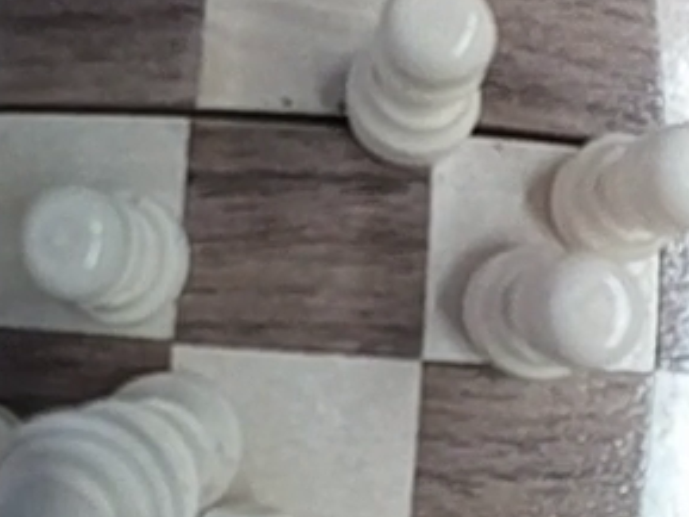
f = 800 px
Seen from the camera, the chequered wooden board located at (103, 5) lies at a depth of 10.1 cm.
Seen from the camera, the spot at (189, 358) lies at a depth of 9.6 cm.
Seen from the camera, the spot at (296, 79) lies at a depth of 10.0 cm.
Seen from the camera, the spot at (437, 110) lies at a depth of 8.8 cm.
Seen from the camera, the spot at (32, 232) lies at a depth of 7.0 cm.
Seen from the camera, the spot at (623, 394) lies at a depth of 9.8 cm.
